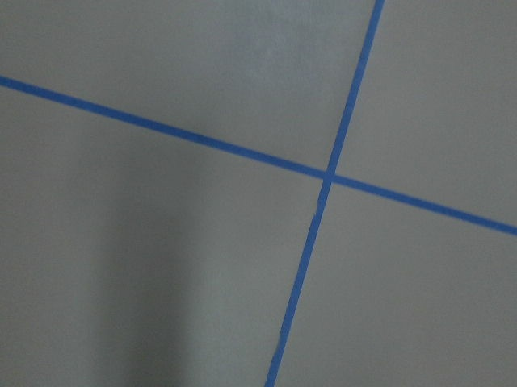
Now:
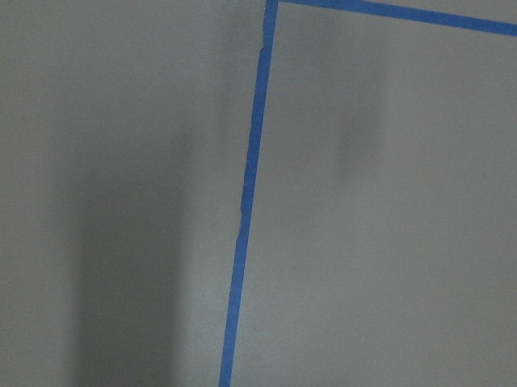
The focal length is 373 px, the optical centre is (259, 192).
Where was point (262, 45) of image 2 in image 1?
[315, 211]
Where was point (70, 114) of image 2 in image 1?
[163, 243]
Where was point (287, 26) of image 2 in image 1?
[335, 200]
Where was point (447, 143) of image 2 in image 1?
[443, 302]
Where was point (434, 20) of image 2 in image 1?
[442, 211]
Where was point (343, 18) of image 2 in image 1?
[377, 200]
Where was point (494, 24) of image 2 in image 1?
[486, 219]
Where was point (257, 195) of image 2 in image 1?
[295, 324]
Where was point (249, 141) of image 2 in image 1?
[295, 281]
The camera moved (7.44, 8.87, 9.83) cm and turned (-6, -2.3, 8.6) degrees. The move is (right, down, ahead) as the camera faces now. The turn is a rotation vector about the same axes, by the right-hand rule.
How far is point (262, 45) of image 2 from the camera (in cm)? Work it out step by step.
Match in image 1: (315, 211)
Lens distortion: small
With the camera's turn undone = (315, 211) rotated by (6, 2.3, -8.6) degrees = (330, 162)
Parallax in y = 162 - 45 = 117 px
Pixels from centre = 162 - 192 = -30 px
Depth = (focal length * move down - pixels from centre * move ahead) / parallax = (373 * 8.87 - (-30) * 9.83) / 117 = (3308.51 - (-294.9)) / 117 = 3603.41 / 117 = 30.8 cm
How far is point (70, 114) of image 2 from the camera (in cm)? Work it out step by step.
Match in image 1: (163, 243)
Lens distortion: small
With the camera's turn undone = (163, 243) rotated by (6, 2.3, -8.6) degrees = (185, 216)
Parallax in x = 185 - 70 = 115 px
Pixels from centre = 185 - 259 = -74 px
Depth = (focal length * move right - pixels from centre * move ahead) / parallax = (373 * 7.44 - (-74) * 9.83) / 115 = (2775.12 - (-727.42)) / 115 = 3502.54 / 115 = 30.5 cm
